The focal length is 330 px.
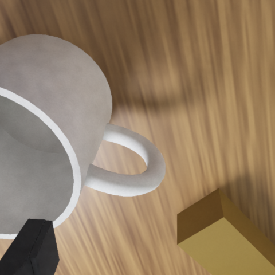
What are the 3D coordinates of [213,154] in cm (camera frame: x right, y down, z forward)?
(5.0, 1.1, 21.0)

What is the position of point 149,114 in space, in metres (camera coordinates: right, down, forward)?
(0.007, -0.014, 0.201)

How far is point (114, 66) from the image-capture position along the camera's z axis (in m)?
0.189

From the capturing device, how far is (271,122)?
0.195 m

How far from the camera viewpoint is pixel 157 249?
0.258 metres

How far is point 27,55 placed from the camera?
0.151 metres

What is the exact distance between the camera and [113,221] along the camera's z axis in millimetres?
247

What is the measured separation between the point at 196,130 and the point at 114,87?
0.057 m

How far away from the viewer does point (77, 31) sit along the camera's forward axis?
0.596ft

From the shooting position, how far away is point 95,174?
0.147 meters

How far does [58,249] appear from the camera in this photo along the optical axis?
26.8cm

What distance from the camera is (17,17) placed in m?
0.182

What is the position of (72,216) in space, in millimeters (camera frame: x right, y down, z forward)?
(-48, 59, 249)

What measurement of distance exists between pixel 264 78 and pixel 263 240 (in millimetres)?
119
